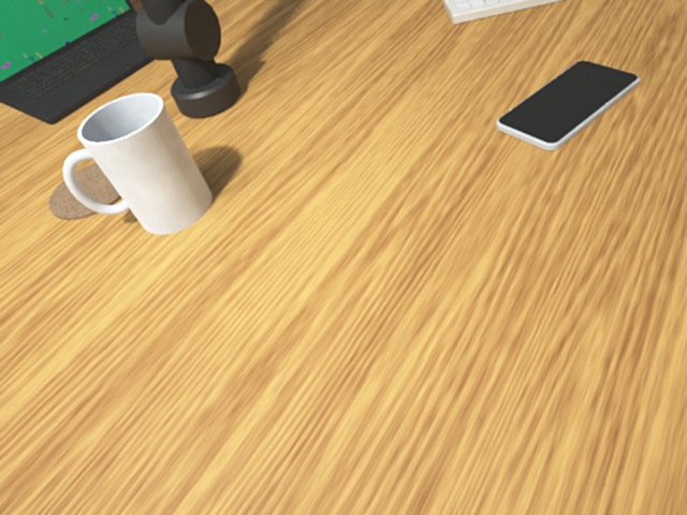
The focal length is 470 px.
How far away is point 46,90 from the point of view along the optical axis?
752mm

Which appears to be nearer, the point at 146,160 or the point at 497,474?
the point at 497,474

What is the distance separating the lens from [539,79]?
534mm

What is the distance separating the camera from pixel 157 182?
17.23 inches

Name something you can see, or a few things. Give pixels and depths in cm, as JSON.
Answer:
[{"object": "laptop", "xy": [64, 53], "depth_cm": 85.0}, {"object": "phone", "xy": [567, 104], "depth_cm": 48.2}, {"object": "mug", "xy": [142, 164], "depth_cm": 42.0}]

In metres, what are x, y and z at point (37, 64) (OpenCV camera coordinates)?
(-0.540, -0.339, 0.828)

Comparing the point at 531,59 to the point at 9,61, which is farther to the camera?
the point at 9,61

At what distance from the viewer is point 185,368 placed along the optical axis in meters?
0.371

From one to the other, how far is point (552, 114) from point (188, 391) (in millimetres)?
428

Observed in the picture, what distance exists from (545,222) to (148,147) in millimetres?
350

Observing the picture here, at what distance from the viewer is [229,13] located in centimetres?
85.6

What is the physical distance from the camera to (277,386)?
0.345 meters

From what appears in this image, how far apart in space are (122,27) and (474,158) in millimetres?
759

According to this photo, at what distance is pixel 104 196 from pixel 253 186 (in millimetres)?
181

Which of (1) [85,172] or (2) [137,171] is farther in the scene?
(1) [85,172]

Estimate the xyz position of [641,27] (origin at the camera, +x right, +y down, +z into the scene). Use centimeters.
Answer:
(35.8, -27.6, 56.4)

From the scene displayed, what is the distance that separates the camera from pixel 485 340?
337mm

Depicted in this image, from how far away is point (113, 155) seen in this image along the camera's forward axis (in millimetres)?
408
